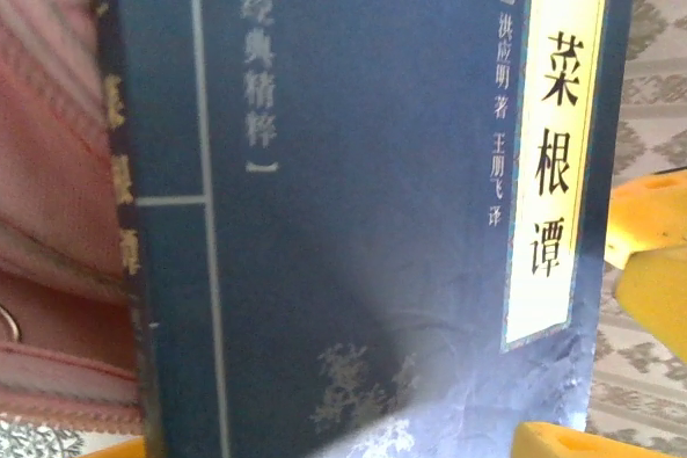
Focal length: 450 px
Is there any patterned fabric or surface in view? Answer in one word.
Yes
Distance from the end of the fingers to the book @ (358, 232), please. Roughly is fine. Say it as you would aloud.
Five centimetres.
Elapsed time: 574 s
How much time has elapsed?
The elapsed time is 574 seconds.
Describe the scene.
A dark blue book with Chinese writing and a pale yellow title panel fills most of the view. Yellow-orange gripper parts show at the edges, with a pink item that looks like fabric on the left. Behind the book is a pale surface with a greyish-brown pattern.
